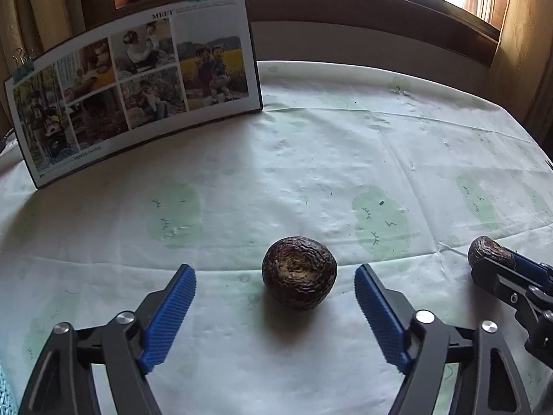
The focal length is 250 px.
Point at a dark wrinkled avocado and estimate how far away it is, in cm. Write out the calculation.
Location: (299, 267)
Edge pixels: (265, 255), (331, 288)
Span in pixels = √((331 - 265)² + (288 - 255)²) = 74 px
True span ≈ 3.9 cm
Depth = focal length · true span / span in pixels = 250 · 3.9 / 74 = 13.2 cm
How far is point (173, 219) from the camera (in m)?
0.17
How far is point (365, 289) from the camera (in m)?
0.10
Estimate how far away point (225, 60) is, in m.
0.22
